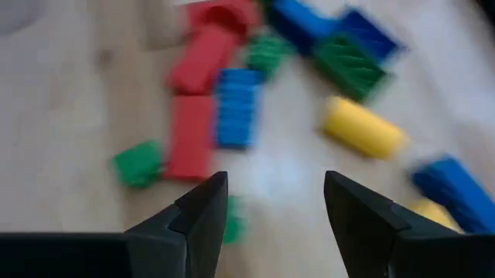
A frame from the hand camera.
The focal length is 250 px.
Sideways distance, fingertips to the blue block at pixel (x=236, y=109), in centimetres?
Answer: left by 2.2
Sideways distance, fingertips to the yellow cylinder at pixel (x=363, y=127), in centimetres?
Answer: right by 7.8
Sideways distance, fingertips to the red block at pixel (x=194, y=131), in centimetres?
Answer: left by 5.1
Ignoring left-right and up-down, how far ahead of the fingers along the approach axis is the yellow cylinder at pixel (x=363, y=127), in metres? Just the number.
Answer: 0.092
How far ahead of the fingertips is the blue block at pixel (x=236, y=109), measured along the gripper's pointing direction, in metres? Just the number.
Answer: 0.096
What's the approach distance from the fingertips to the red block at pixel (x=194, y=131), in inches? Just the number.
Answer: 2.9
